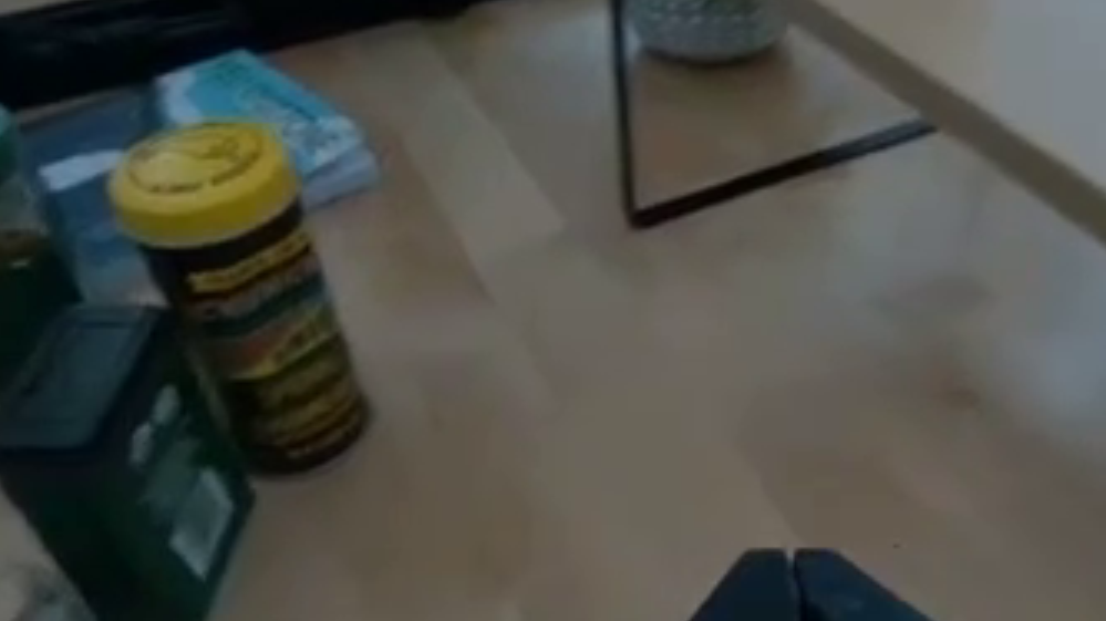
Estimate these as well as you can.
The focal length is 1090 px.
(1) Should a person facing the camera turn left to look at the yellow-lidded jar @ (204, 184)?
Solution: no
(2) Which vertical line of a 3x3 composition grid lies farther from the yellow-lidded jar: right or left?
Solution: right
